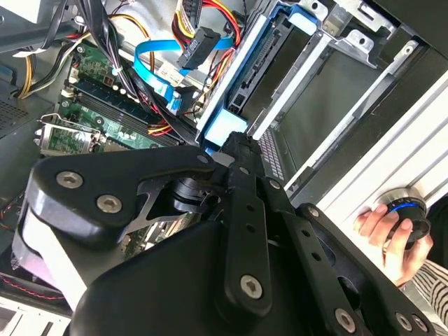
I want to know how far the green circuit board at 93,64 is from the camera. 0.314 meters
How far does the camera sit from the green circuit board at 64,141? 0.366 meters
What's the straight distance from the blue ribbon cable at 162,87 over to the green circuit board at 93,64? 0.204 meters
